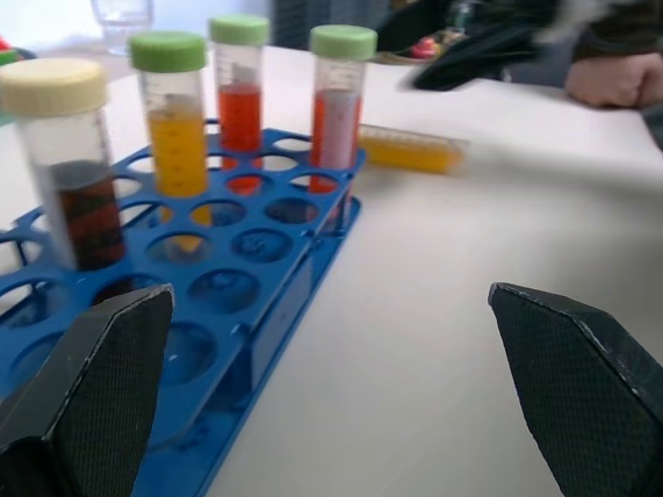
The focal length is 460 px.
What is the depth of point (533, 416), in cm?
8.6
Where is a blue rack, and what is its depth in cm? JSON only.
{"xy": [246, 279], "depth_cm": 18.8}
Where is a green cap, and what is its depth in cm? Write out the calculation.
Pixel: (168, 50)
Edge pixels: (130, 52), (204, 52)
Apparent span = 204 − 130 = 74 px
Physical span ≈ 3.3 cm
Depth = focal length × physical span / apparent span = 460 × 3.3 / 74 = 20.5 cm
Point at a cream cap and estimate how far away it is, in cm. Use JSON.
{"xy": [48, 87], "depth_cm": 14.7}
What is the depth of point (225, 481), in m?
0.16
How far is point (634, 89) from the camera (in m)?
0.55
